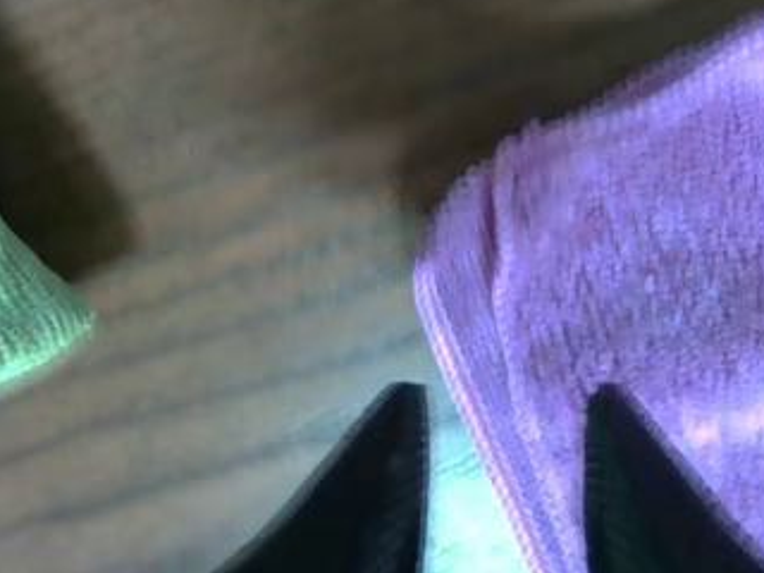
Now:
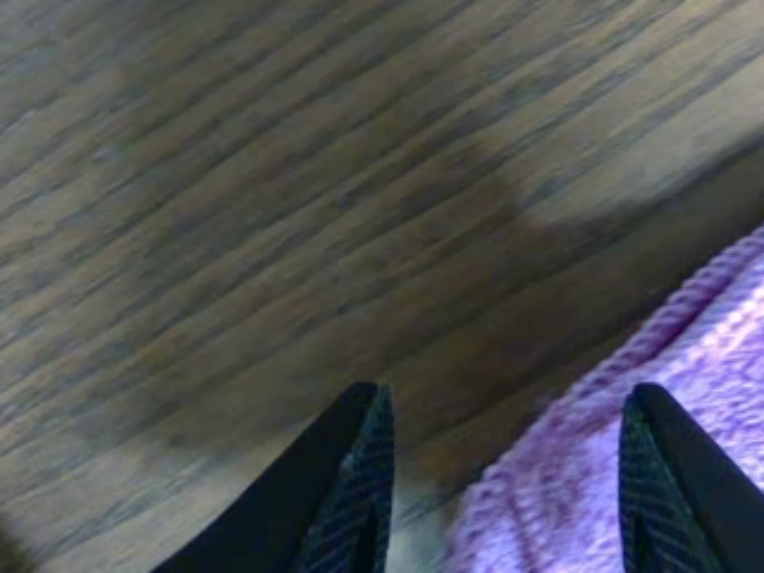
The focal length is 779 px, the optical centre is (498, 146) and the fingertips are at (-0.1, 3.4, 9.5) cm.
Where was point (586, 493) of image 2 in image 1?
[542, 209]
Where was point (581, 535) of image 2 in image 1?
[533, 237]
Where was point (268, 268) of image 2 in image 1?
[334, 16]
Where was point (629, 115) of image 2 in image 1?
out of view
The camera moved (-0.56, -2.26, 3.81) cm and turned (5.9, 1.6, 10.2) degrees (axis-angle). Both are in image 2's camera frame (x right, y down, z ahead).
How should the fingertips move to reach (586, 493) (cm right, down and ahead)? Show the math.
Match in image 1: (542, 209)
Lens distortion: small
With the camera's turn undone = (542, 209) rotated by (-5.9, -1.6, -10.2) degrees = (539, 283)
Shift in y = 283 − 493 = -210 px
Pixels from centre = 283 − 146 = 137 px
Depth = (focal length × move down − pixels from centre × move ahead) ÷ shift = (779 × (-2.26) − 137 × 3.81) ÷ (-210) = (-1760.54 − 521.97) ÷ (-210) = -2282.51 ÷ (-210) = 10.9 cm
Right of the camera = (x − centre x) × depth ÷ focal length = (586 − 498) × 10.9 ÷ 779 = 1.2 cm
Down from the camera = (y − centre y) × depth ÷ focal length = (493 − 146) × 10.9 ÷ 779 = 4.9 cm
Offset = (right, down, depth) − fingertips = (1.2, 4.9, 10.9) − (-0.1, 3.4, 9.5) = (1.3, 1.5, 1.4) cm
Is that point where the fingertips would close? no
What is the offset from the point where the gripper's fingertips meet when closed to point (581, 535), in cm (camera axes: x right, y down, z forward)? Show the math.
Match in image 1: (533, 237)
Lens distortion: small
With the camera's turn undone = (533, 237) rotated by (-5.9, -1.6, -10.2) degrees = (535, 313)
Shift in y = 313 − 535 = -222 px
Pixels from centre = 313 − 146 = 167 px
Depth = (focal length × move down − pixels from centre × move ahead) ÷ shift = (779 × (-2.26) − 167 × 3.81) ÷ (-222) = (-1760.54 − 636.27) ÷ (-222) = -2396.81 ÷ (-222) = 10.8 cm
Right of the camera = (x − centre x) × depth ÷ focal length = (581 − 498) × 10.8 ÷ 779 = 1.2 cm
Down from the camera = (y − centre y) × depth ÷ focal length = (535 − 146) × 10.8 ÷ 779 = 5.4 cm
Offset = (right, down, depth) − fingertips = (1.2, 5.4, 10.8) − (-0.1, 3.4, 9.5) = (1.3, 2.0, 1.3) cm
Is that point where the fingertips would close? no
